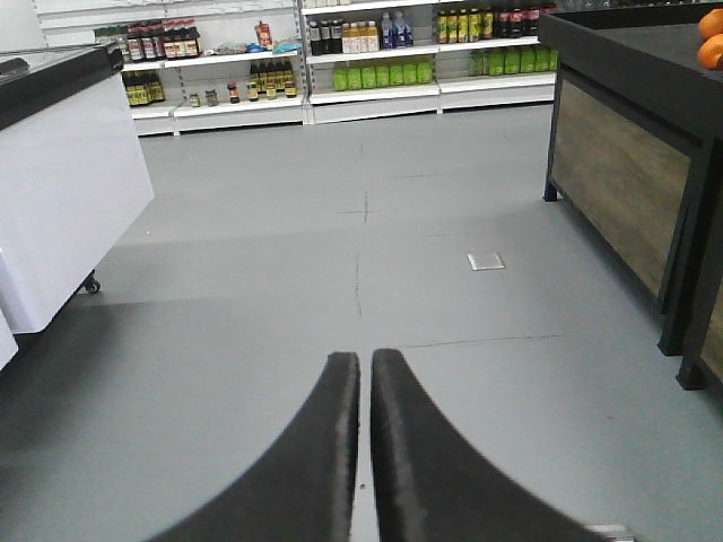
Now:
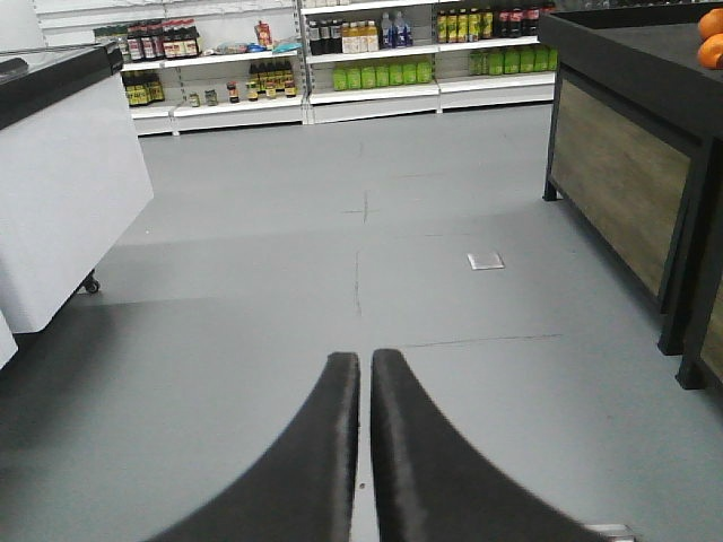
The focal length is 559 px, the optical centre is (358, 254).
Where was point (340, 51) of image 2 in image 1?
[341, 51]
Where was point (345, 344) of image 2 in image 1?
[345, 345]
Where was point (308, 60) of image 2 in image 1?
[309, 60]
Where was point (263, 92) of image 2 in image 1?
[264, 92]
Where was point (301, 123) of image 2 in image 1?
[301, 123]
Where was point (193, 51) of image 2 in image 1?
[194, 51]
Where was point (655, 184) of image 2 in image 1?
[656, 185]
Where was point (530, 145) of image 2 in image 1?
[530, 145]
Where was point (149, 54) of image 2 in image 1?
[150, 54]
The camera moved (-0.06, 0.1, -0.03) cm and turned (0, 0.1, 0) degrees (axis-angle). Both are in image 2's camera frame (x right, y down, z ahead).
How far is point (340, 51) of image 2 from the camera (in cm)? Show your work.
Same point in image 1: (341, 51)
Lens distortion: small
Corrected for the turn = (341, 51) rotated by (0, -0.1, 0) degrees = (340, 51)
Parallax in x = 340 - 340 = 0 px, too small to triangulate
Depth: about 392.4 cm
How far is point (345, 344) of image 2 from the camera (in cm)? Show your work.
Same point in image 1: (345, 345)
Lens distortion: small
Corrected for the turn = (345, 345) rotated by (0, -0.1, 0) degrees = (344, 345)
Parallax in x = 344 - 345 = -1 px, too small to triangulate
Depth: about 168.8 cm
